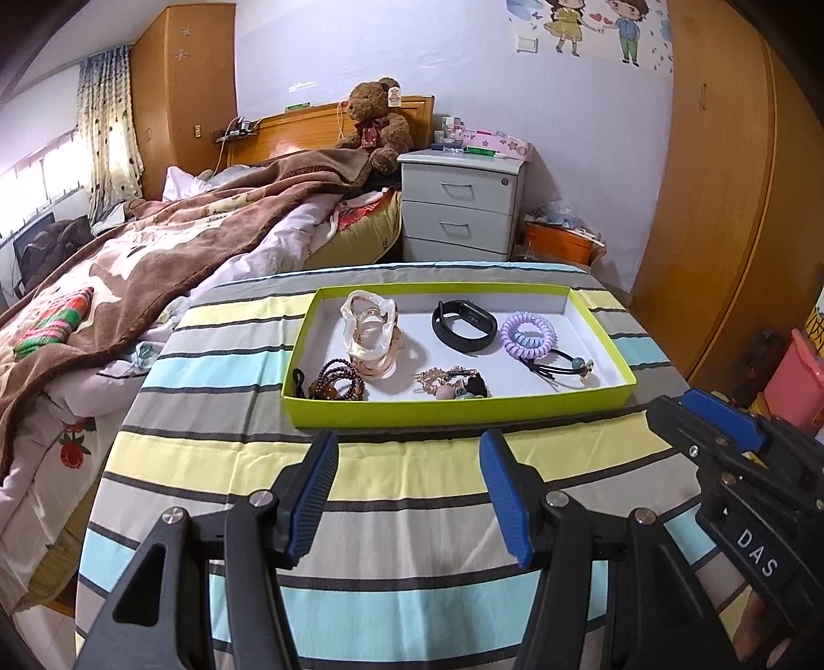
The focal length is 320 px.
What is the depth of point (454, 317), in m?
0.321
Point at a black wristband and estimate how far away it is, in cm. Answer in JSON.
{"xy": [470, 313], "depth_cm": 30.4}
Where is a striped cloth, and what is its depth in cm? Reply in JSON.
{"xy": [407, 575], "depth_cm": 14.6}
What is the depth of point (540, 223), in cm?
112.5
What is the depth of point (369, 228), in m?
0.951
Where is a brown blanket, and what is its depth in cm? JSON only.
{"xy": [147, 261], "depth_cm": 56.4}
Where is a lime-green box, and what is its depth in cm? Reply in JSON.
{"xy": [416, 301], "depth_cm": 32.3}
